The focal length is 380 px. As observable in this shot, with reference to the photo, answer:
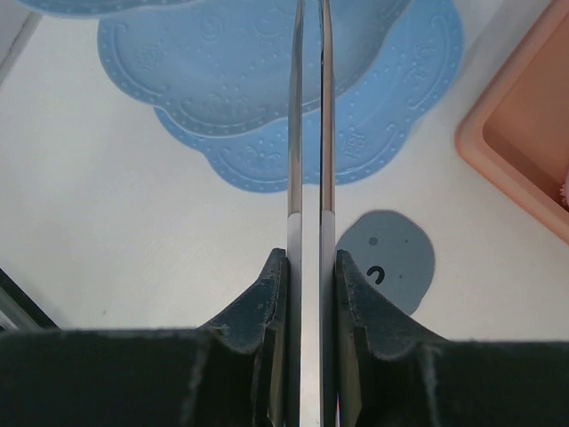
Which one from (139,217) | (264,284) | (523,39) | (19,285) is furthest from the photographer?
(19,285)

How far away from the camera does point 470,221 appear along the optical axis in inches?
11.28

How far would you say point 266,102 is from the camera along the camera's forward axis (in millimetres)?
210

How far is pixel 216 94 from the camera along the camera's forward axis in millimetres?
220

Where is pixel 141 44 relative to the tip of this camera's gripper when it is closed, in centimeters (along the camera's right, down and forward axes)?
(-9.7, -11.8, 8.7)

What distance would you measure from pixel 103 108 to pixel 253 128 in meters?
0.235

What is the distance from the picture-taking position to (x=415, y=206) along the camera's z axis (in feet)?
0.979

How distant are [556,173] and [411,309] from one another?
147 mm

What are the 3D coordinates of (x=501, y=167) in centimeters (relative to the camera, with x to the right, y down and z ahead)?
(14.6, -3.1, 24.4)

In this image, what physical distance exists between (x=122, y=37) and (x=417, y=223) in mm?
241

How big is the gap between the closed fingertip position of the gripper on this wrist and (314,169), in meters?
0.165

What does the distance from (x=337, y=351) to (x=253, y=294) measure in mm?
27

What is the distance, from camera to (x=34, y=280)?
0.415 meters

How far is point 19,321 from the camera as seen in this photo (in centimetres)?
42.5

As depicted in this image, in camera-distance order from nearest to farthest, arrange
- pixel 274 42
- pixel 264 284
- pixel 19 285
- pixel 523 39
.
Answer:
1. pixel 264 284
2. pixel 274 42
3. pixel 523 39
4. pixel 19 285

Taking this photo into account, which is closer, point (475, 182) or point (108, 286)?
point (475, 182)

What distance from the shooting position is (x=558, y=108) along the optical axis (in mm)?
250

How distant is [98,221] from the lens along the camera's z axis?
38.8cm

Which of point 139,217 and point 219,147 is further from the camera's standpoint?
point 139,217

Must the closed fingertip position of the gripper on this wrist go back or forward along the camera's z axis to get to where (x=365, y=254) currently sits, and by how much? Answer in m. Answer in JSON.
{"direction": "forward", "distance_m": 0.162}

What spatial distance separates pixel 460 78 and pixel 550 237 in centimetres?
14.0

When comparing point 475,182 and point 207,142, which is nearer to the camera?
point 475,182

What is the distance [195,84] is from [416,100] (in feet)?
0.532

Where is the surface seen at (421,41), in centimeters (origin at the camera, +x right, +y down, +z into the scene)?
(10.4, -13.1, 28.1)

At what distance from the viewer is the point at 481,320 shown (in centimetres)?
28.8

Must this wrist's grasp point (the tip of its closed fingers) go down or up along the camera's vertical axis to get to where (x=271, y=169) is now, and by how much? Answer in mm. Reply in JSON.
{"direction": "up", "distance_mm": 53}

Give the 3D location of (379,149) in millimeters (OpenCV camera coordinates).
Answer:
(73, -49, 289)
